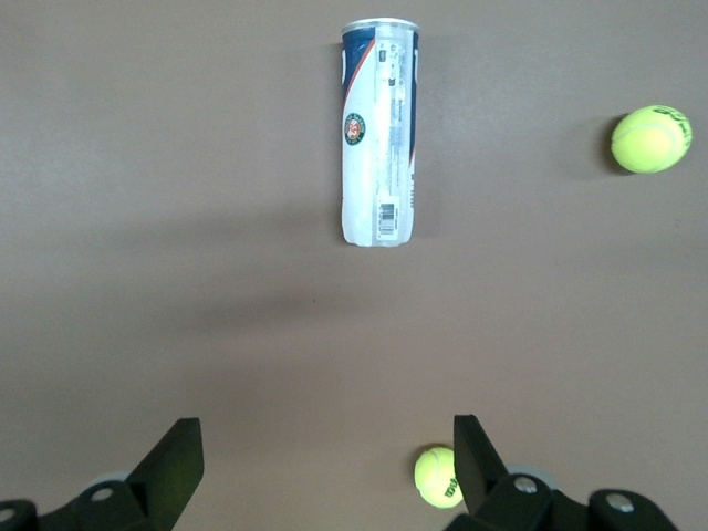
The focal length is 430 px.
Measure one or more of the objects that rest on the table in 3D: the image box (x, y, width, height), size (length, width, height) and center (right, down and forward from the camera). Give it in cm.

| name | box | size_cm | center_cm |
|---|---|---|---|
| yellow tennis ball | [612, 105, 81, 68] | [6.1, 5.9, 5.8] | [29.5, -12.9, 43.4] |

